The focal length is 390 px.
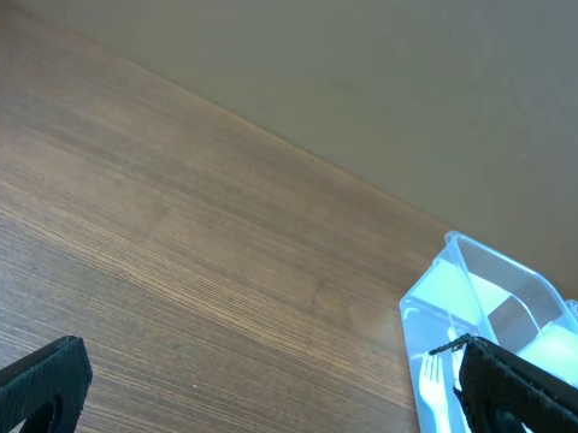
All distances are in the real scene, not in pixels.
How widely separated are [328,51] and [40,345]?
0.469m

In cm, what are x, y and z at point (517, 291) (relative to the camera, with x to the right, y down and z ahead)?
(23.8, 7.9, 41.3)

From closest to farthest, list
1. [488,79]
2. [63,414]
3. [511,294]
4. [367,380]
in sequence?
1. [63,414]
2. [367,380]
3. [511,294]
4. [488,79]

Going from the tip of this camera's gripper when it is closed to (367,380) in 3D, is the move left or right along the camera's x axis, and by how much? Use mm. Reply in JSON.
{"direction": "right", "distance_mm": 70}

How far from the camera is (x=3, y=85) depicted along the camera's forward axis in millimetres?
393

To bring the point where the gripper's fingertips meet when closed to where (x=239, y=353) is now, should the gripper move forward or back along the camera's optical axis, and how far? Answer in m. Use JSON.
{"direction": "forward", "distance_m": 0.195}

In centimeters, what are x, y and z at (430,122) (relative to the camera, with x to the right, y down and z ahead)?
(20.2, -13.5, 56.3)

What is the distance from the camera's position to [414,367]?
0.358 m

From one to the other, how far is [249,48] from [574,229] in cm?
57.6

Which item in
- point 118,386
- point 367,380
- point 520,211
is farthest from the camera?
point 520,211

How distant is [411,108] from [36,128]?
0.461m

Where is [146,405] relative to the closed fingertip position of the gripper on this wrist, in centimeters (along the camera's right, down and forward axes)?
(-8.2, 8.0, 13.6)

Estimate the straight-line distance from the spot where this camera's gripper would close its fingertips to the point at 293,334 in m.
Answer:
0.242

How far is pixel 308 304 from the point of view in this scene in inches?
14.40

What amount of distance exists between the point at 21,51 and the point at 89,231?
1.005ft

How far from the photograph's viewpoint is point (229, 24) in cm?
52.2

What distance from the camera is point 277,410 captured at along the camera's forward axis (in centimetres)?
27.0

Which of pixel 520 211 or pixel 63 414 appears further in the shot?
pixel 520 211

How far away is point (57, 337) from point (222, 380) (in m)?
0.109

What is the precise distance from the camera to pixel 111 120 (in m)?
0.438

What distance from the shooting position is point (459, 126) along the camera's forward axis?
561mm

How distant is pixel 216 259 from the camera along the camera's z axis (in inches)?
13.89

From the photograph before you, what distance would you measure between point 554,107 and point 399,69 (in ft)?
0.702

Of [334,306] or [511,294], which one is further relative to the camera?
[511,294]

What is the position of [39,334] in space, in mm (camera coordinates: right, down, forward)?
(-152, 72, 232)

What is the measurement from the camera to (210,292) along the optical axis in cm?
32.0

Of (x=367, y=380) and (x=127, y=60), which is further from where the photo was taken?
(x=127, y=60)
